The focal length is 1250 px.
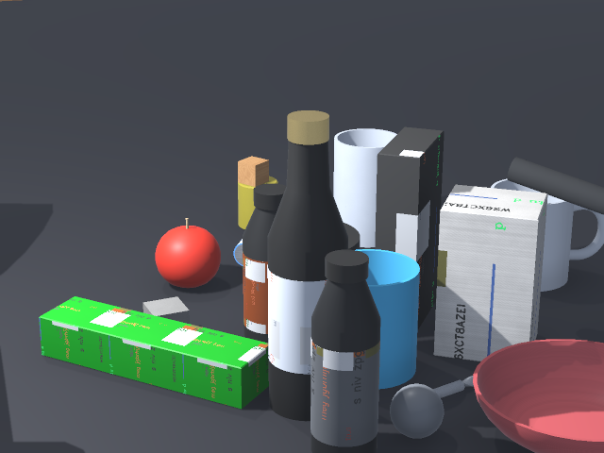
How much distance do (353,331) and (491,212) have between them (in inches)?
8.02

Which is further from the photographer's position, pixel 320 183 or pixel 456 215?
pixel 456 215

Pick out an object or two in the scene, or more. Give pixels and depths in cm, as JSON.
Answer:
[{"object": "bottle", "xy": [344, 359], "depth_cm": 86.2}, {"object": "box", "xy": [411, 204], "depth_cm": 104.4}]

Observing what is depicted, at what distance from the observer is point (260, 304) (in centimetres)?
105.0

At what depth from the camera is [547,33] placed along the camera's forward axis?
225.7 cm

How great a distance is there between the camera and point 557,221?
1159 mm

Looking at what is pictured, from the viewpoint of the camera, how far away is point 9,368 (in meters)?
1.031

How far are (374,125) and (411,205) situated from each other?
0.665 metres

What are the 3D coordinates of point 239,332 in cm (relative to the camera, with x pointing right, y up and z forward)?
(-5.5, -9.3, 109.5)

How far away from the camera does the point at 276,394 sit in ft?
3.134

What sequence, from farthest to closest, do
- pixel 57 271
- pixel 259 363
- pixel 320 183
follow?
pixel 57 271, pixel 259 363, pixel 320 183

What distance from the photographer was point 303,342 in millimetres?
928

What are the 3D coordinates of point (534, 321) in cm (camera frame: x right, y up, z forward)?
(19.5, -8.0, 105.3)

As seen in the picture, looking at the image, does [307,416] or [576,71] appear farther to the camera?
[576,71]

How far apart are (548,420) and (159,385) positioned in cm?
30.5

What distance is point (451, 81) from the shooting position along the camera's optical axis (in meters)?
1.928

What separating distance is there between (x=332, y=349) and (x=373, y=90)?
1.060 meters

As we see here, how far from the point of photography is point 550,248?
1.166 metres
